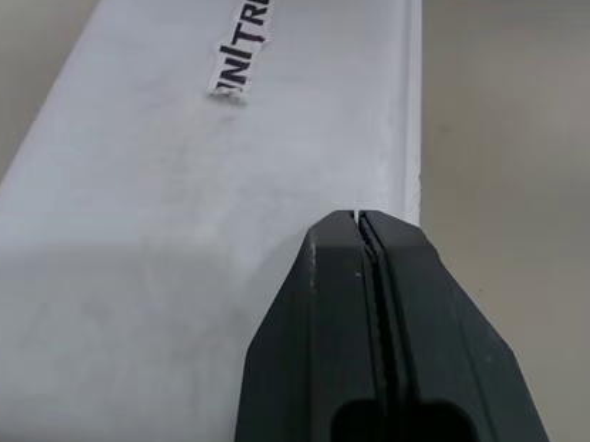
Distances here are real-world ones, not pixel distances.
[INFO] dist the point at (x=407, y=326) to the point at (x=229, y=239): 4.4 centimetres
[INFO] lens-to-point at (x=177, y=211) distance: 10.4 centimetres
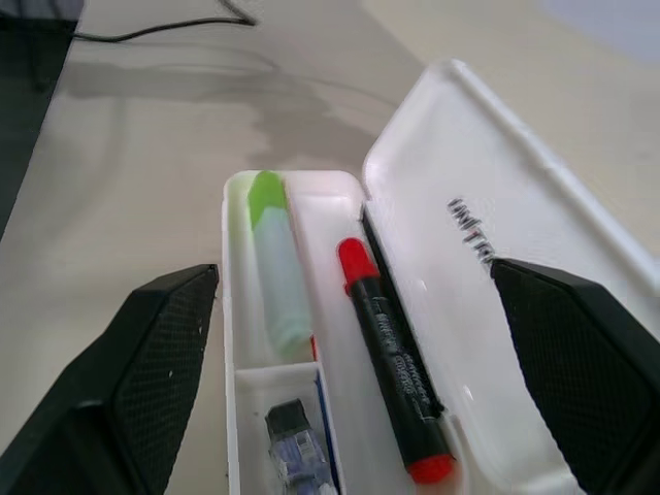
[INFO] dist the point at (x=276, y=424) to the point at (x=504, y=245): 11.6 centimetres
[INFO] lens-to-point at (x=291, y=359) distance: 20.2 centimetres
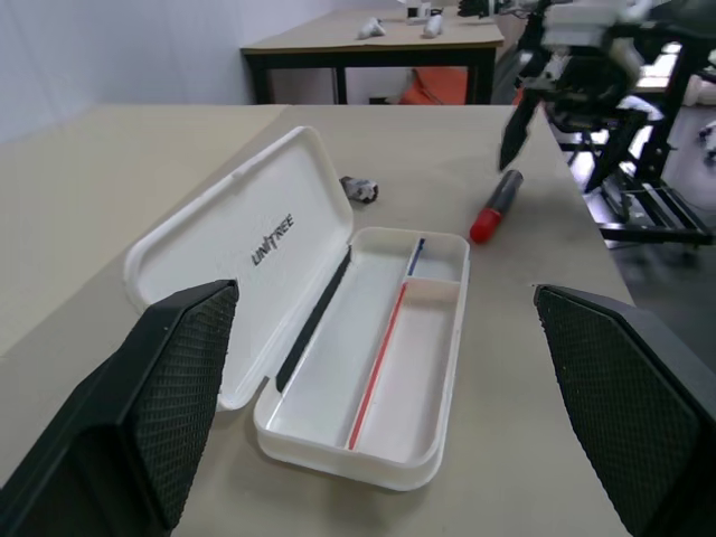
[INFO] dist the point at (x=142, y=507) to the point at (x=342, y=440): 15.6 centimetres
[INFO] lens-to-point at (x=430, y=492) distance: 18.9 centimetres
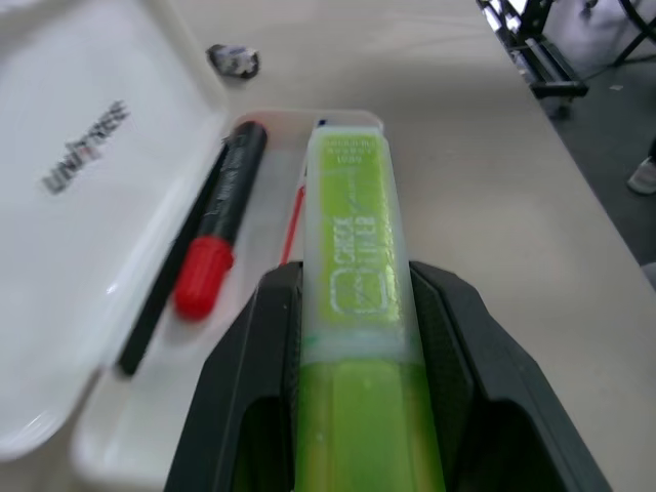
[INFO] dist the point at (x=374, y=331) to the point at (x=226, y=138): 19.2 centimetres
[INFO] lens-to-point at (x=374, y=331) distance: 7.8 centimetres
